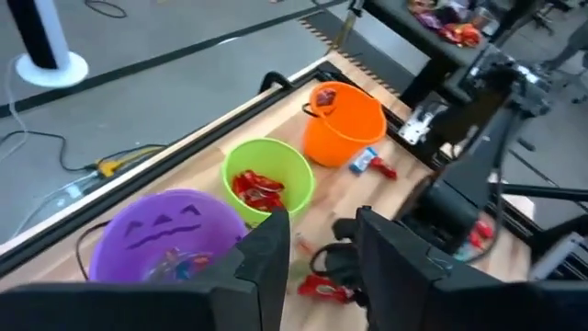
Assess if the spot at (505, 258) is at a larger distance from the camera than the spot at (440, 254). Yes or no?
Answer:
yes
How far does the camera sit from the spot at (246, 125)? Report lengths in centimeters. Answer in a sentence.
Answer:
The depth at the spot at (246, 125) is 67 centimeters.
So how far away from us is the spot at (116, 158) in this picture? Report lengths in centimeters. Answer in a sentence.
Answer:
The picture puts the spot at (116, 158) at a depth of 140 centimeters.
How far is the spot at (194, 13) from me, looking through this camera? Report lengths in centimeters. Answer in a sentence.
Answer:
Along the camera's viewing axis, the spot at (194, 13) is 227 centimeters out.
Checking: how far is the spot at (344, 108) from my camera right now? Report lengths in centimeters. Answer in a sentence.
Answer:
The spot at (344, 108) is at a depth of 69 centimeters.
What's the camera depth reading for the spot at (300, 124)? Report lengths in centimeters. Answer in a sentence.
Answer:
The picture puts the spot at (300, 124) at a depth of 73 centimeters.
